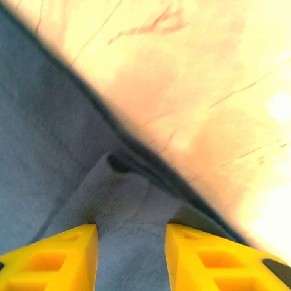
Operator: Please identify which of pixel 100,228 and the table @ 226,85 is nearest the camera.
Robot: The table @ 226,85.
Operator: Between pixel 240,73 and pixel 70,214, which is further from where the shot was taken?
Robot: Pixel 70,214.
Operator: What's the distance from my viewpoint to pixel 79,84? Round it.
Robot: 7 cm.
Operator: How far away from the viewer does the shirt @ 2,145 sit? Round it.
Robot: 9 cm.
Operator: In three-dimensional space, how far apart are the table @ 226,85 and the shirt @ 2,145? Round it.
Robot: 8 cm.
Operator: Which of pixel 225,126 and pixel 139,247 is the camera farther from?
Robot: Pixel 139,247.
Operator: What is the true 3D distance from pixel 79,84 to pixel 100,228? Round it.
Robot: 6 cm.
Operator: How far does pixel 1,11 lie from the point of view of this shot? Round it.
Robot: 7 cm.
